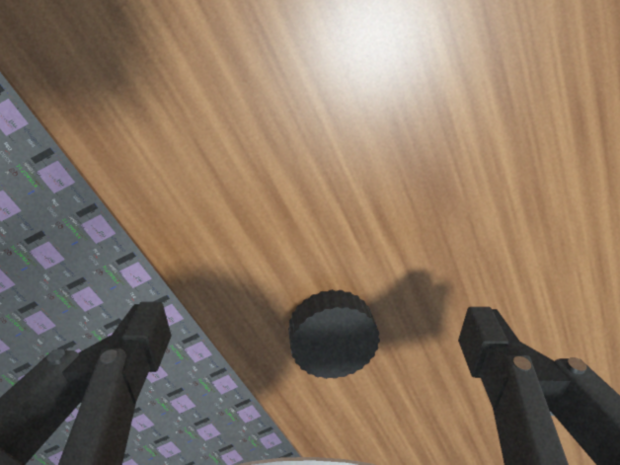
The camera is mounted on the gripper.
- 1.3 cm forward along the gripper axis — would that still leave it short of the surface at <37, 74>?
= Yep.
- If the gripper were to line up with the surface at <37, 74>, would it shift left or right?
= left
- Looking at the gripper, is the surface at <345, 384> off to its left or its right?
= right
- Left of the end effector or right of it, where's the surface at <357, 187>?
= right
